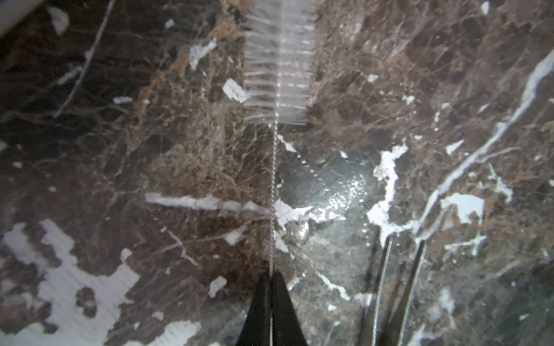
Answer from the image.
Question: Find the depth of the white-bristled tube brush seen at 277,65.
A) 238 millimetres B) 49 millimetres C) 141 millimetres D) 83 millimetres
Answer: D

Question: Is the distance from the camera to the brown marble table seen at 120,150 smaller than the distance from the camera to the spot at pixel 499,149?
A) Yes B) No
Answer: A

Question: What is the direct line distance between the brown marble table seen at 120,150 and the spot at pixel 489,77?
A) 253 millimetres B) 175 millimetres
Answer: B

Question: Please give distance of the white-bristled tube brush seen at 277,65 from the spot at pixel 282,209.
A) 61 millimetres B) 93 millimetres
Answer: A

Question: What distance separates the spot at pixel 282,209 from the camera?
A) 423 millimetres B) 199 millimetres C) 903 millimetres D) 93 millimetres
Answer: D

Question: what is distance of the spot at pixel 489,77 to the camera
A) 95 millimetres B) 171 millimetres
Answer: A

